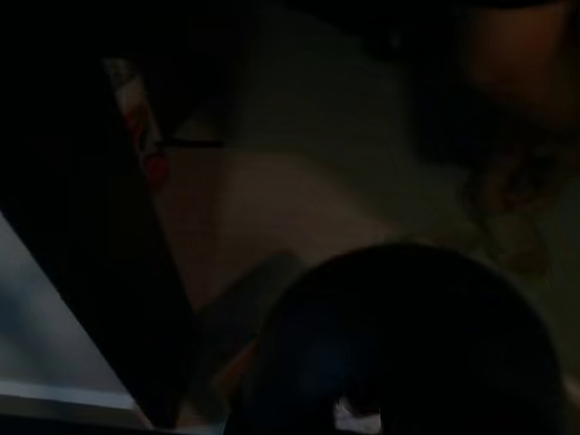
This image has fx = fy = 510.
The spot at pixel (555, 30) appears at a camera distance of 41.6 centimeters.
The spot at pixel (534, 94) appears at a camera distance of 46.3 centimeters.
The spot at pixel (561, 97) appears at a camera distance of 48.5 centimeters.
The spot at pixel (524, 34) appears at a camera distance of 40.7 centimeters.
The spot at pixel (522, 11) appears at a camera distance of 39.4 centimeters.
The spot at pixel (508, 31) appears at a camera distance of 40.5 centimeters.
